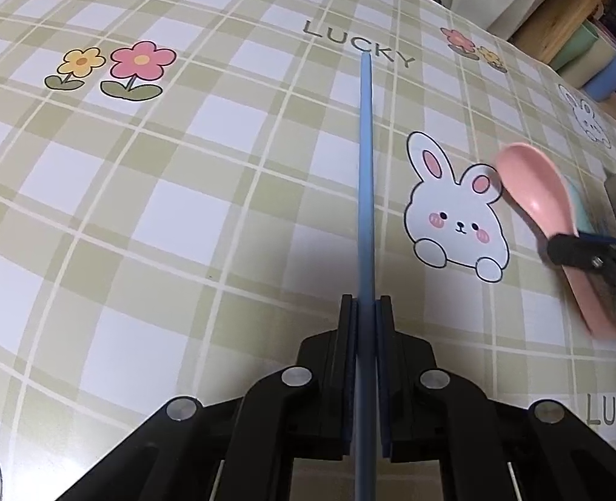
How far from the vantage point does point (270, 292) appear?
151 mm

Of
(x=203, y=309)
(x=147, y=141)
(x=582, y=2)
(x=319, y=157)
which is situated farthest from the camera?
(x=582, y=2)

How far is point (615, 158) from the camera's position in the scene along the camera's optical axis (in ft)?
1.06

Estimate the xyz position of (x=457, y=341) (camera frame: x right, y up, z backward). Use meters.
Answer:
(0.069, -0.044, -0.162)

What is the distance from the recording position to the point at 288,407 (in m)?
0.07

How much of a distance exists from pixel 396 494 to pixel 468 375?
2.55 inches

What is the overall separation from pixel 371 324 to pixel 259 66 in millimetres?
171

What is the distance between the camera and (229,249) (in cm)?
15.4

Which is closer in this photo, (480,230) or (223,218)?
(223,218)

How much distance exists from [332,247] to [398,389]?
0.09 metres

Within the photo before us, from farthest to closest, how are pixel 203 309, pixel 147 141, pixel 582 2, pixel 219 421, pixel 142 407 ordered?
pixel 582 2, pixel 147 141, pixel 203 309, pixel 142 407, pixel 219 421

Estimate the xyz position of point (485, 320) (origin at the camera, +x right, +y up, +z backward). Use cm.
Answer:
(8.8, -3.7, -17.1)

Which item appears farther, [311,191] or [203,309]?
[311,191]

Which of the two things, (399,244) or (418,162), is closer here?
(399,244)

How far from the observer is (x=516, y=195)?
0.21m

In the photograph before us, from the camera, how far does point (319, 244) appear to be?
16.6 cm

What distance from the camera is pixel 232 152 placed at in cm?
17.5

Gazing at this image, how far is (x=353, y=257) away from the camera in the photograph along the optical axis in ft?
0.55

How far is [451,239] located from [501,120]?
148mm

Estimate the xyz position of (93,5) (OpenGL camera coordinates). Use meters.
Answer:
(-0.168, 0.169, -0.197)

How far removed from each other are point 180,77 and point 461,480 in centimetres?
21.7

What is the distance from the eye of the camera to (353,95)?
0.22m

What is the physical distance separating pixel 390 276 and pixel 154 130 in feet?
0.44
